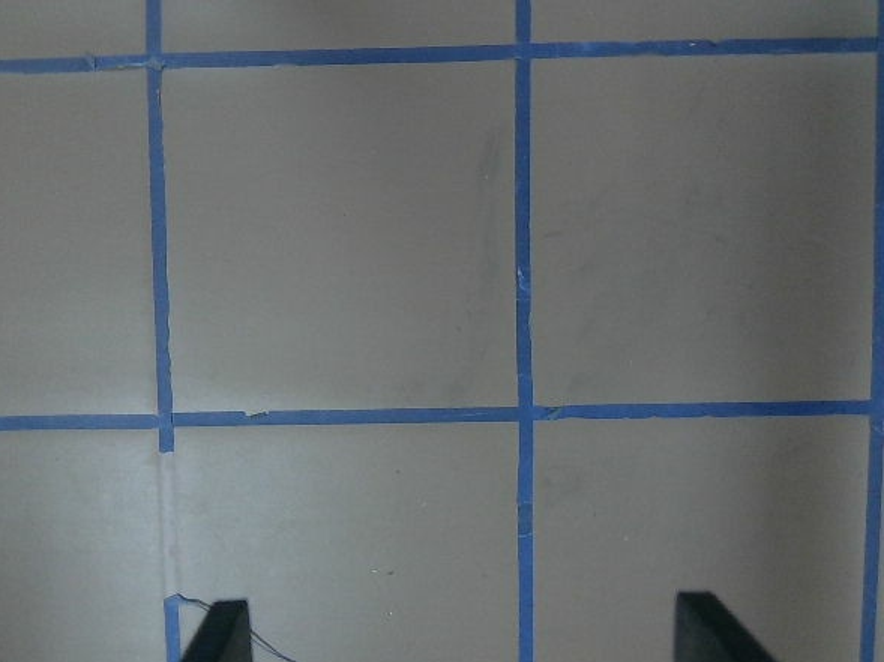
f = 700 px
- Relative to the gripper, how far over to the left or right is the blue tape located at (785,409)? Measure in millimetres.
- 241mm to the right.
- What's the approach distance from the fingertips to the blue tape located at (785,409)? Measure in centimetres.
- 31.2cm.
